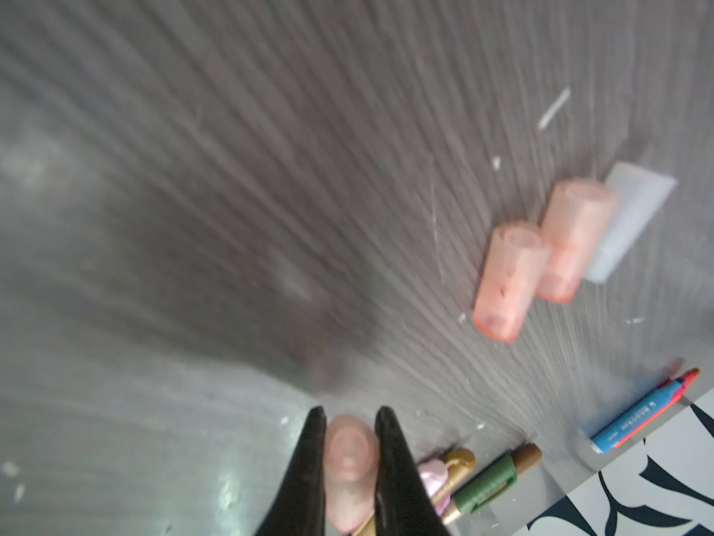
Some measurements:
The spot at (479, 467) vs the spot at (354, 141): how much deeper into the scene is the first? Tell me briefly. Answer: Around 187 millimetres, I think.
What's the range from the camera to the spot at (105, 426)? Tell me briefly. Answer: Roughly 75 millimetres.
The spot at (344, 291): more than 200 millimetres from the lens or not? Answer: no
